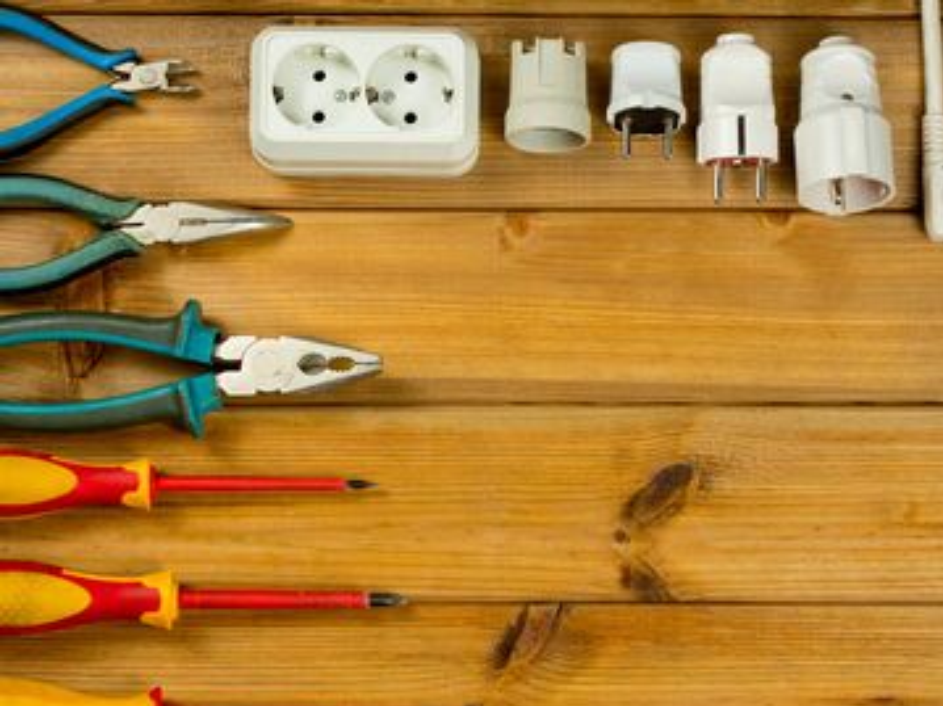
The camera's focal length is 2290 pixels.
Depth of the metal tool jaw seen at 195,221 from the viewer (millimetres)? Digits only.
1154
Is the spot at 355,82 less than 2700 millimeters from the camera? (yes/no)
yes
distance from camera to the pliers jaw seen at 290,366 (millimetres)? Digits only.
1134
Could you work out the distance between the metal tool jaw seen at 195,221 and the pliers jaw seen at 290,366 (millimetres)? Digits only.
91
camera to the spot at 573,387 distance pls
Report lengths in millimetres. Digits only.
1168
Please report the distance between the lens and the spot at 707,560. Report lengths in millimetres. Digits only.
1155
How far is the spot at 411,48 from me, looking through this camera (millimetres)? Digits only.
1155
